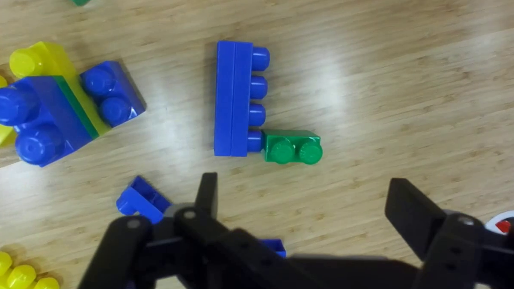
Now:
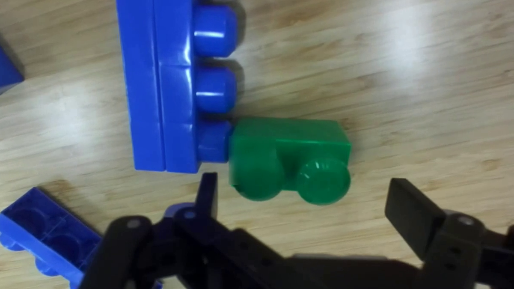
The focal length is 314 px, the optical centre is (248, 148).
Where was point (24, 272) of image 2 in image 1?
hidden
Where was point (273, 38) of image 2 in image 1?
[279, 91]
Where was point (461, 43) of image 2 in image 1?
[360, 94]
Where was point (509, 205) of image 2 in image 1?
[391, 171]
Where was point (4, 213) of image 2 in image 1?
[131, 186]
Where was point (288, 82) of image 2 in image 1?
[286, 112]
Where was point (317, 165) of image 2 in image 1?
[308, 146]
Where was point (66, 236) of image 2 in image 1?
[158, 203]
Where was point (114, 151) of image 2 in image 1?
[190, 151]
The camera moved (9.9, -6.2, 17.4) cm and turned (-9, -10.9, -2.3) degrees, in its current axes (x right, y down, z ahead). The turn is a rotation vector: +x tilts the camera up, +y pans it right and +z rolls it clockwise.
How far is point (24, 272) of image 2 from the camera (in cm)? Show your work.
Same point in image 1: hidden, so can't triangulate
Depth: about 27.5 cm
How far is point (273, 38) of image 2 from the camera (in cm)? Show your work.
Same point in image 1: (279, 91)
Lens distortion: small
Corrected for the turn = (279, 91) rotated by (9, 10.9, 2.3) degrees = (348, 37)
Shift in x = 348 - 273 = 75 px
Pixels from centre = 348 - 248 = 100 px
Depth = (focal length * move right - pixels from centre * move ahead) / shift = (314 * 9.9 - 100 * 17.4) / 75 = (3108.6 - 1740) / 75 = 1368.6 / 75 = 18.2 cm
